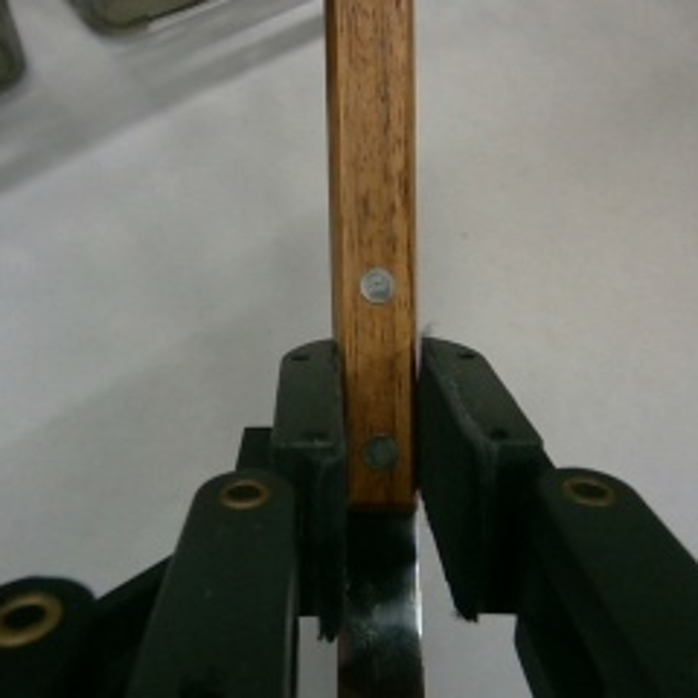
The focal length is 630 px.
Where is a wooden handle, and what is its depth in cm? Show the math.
Location: (370, 39)
Edges: (331, 255), (413, 253)
Size in the image = √((413 - 331)² + (255 - 253)²) = 82 px
Real size ≈ 1.2 cm
Depth = focal length · real size / size in the image = 630 · 1.2 / 82 = 9.2 cm
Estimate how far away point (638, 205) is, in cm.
18.7
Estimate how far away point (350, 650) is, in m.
0.09
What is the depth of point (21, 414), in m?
0.13
